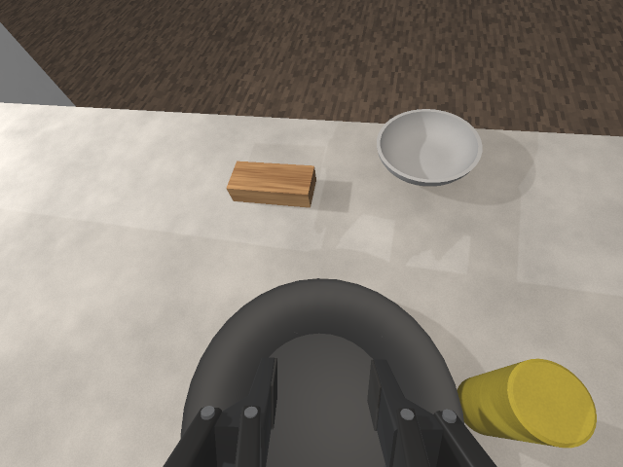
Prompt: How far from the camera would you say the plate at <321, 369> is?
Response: 19.3 centimetres

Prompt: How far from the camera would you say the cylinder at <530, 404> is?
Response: 11.5 centimetres

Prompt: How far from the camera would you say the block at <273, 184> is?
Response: 25.3 centimetres

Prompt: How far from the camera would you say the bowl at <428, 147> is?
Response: 27.2 centimetres

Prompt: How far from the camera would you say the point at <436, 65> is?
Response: 144.9 centimetres

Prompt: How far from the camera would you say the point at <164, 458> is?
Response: 18.2 centimetres

